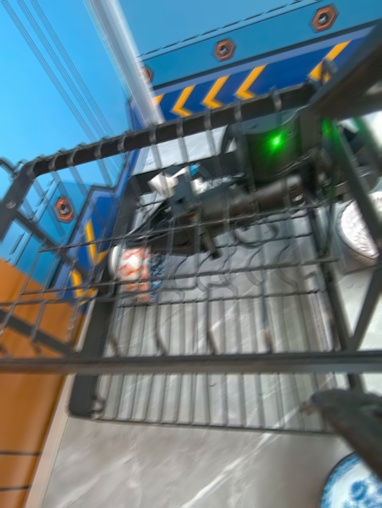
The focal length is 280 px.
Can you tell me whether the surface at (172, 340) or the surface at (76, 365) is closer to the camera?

the surface at (76, 365)

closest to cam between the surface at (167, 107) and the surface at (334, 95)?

the surface at (334, 95)

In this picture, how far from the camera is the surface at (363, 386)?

12.2 inches

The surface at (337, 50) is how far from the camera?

26.0 inches

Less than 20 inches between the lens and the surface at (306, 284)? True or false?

true

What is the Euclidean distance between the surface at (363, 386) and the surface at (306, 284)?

5.1 inches

